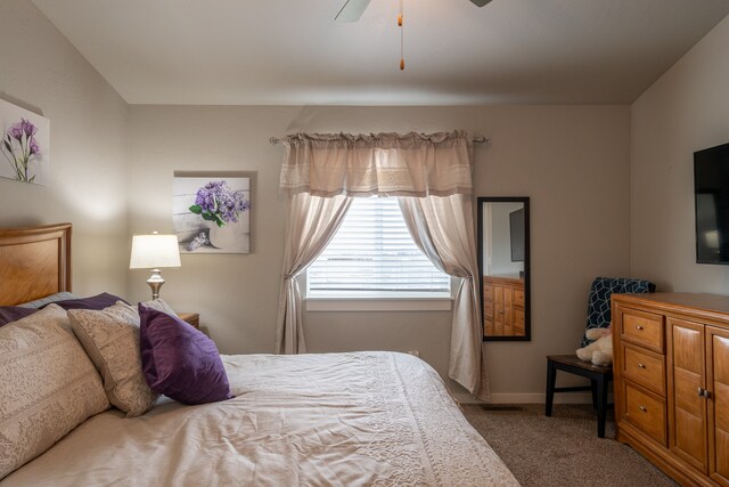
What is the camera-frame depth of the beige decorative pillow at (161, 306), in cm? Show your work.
Opposite edges: (141, 302), (177, 315)
Actual span across the line of sight ~ 17.8 cm
Span in pixels = sqrt((177 - 141)**2 + (315 - 302)**2) = 38 px
Focal length ~ 460 px
Distance = focal length * actual span / span in pixels = 460 * 17.8 / 38 = 215.5 cm
